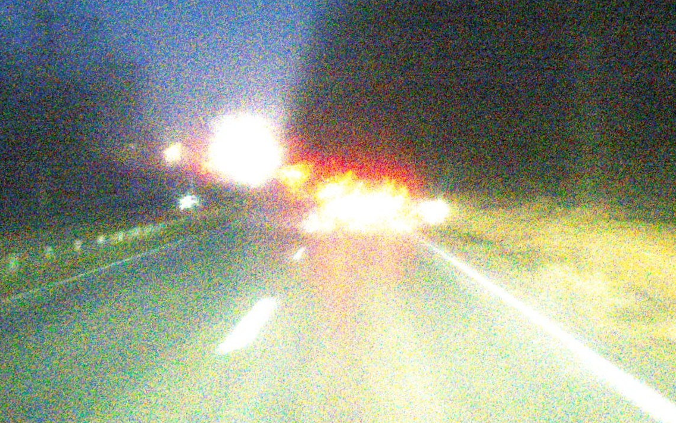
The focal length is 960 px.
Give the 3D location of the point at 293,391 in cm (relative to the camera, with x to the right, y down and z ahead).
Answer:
(-34, 131, 746)

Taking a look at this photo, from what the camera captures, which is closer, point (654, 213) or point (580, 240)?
point (580, 240)

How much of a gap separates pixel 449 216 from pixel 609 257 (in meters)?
23.3

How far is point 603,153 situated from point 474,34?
291 inches

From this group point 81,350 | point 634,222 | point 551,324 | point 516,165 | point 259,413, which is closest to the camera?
point 259,413

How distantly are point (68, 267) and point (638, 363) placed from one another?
40.2 ft

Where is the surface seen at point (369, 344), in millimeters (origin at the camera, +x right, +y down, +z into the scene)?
(314, 1249, 9508)

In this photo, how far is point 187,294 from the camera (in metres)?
14.4

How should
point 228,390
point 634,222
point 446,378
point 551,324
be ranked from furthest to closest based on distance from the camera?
point 634,222, point 551,324, point 446,378, point 228,390

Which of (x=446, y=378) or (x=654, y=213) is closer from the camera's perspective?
(x=446, y=378)

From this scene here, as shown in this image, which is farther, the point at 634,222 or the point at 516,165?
the point at 516,165

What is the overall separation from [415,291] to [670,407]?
785 cm

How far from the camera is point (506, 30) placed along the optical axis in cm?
2967

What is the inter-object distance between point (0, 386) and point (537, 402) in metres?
4.09

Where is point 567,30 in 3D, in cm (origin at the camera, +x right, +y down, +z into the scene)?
(626, -469, 2577)

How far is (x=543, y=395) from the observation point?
718 centimetres

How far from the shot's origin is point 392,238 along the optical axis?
1156 inches

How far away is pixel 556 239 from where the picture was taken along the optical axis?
819 inches

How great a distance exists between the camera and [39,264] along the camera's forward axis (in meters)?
17.8

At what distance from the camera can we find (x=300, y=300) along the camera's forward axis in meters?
13.5

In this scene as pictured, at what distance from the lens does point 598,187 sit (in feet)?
78.0

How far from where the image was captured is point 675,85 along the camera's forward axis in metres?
20.5

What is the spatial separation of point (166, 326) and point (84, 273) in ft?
23.0
